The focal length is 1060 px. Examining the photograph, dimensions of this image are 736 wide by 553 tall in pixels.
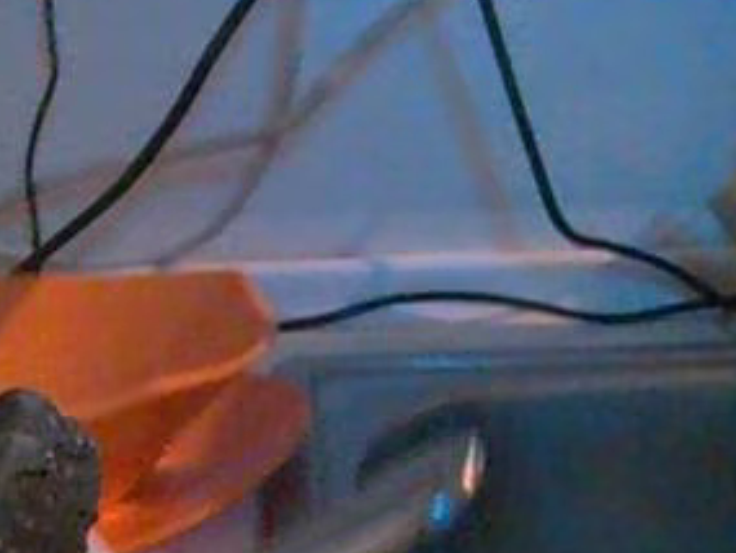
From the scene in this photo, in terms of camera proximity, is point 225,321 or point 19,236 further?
point 19,236

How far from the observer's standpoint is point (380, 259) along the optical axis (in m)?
0.552

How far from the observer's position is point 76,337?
0.419m

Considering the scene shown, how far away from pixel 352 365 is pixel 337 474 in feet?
0.356

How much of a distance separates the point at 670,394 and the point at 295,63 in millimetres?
235

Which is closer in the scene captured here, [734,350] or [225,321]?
[225,321]

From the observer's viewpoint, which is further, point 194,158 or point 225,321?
point 194,158

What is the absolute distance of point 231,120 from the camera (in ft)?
1.704

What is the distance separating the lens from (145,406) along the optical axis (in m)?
0.302

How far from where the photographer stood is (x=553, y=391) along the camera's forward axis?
477mm

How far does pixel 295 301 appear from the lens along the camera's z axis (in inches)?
21.62

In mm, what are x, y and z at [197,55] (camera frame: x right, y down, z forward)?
(-81, -104, 507)

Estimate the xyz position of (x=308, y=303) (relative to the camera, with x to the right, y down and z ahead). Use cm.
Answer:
(-3.1, 1.5, 55.0)

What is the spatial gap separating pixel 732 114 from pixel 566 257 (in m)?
0.106

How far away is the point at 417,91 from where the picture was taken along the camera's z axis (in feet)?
1.718

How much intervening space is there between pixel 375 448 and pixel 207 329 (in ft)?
0.275

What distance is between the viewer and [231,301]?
15.82 inches

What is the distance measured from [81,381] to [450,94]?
23.2 cm

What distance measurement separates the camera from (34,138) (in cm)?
51.0

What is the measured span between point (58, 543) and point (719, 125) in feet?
1.650

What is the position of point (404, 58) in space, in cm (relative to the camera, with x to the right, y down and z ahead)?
(1.7, -10.4, 51.8)
